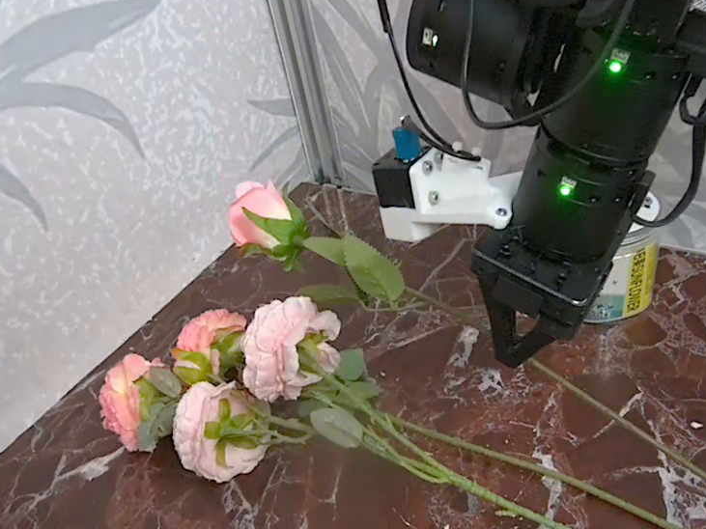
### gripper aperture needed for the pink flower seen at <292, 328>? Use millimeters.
66

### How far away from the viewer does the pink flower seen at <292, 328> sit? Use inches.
19

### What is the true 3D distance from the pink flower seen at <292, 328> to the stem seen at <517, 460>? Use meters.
0.19

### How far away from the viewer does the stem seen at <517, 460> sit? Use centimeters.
48

